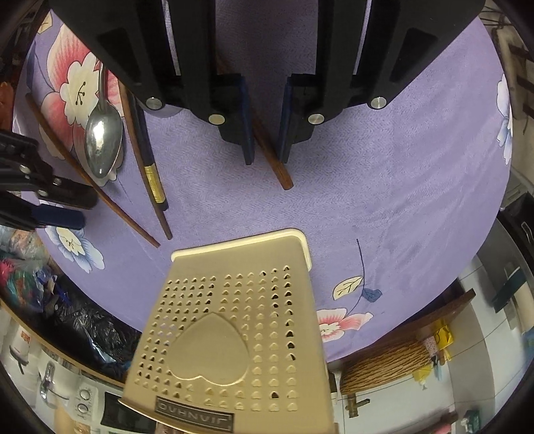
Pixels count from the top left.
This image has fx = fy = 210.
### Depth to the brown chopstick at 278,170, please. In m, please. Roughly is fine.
about 0.13 m

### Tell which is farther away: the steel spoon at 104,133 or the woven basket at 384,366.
the woven basket

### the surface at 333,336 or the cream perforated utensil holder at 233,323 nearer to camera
the cream perforated utensil holder at 233,323

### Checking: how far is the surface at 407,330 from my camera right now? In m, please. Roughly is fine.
about 0.46 m

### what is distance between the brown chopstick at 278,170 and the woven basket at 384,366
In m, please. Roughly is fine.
about 0.71 m

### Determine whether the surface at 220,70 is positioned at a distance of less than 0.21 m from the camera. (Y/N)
Y

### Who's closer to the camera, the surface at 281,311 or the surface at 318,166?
the surface at 281,311

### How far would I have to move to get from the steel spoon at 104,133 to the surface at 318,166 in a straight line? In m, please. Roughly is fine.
about 0.15 m

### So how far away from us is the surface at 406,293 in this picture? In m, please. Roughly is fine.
about 0.24 m

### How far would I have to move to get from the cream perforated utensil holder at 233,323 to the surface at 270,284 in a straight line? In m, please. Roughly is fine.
about 0.04 m

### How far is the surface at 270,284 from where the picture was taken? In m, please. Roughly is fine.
about 0.13 m

